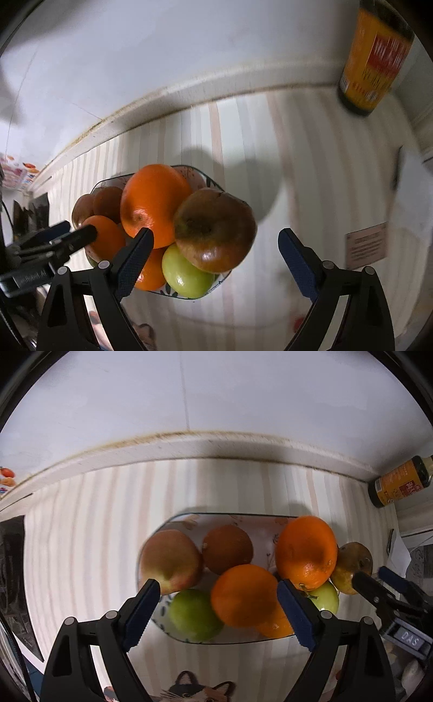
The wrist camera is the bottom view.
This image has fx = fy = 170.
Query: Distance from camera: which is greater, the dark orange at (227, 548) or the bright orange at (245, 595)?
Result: dark orange
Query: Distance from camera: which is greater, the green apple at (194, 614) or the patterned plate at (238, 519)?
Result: patterned plate
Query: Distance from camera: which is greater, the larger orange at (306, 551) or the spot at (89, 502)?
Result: spot at (89, 502)
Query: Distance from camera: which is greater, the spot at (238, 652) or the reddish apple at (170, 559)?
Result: spot at (238, 652)
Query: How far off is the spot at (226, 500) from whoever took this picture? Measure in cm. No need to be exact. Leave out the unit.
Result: 22
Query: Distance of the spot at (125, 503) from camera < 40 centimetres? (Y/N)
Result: Y
